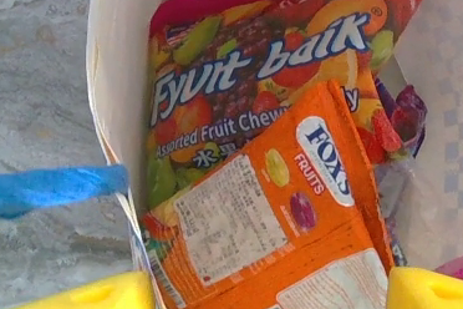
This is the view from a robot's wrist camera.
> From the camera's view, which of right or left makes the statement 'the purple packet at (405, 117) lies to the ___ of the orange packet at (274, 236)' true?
Right
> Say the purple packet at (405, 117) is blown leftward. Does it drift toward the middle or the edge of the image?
The middle
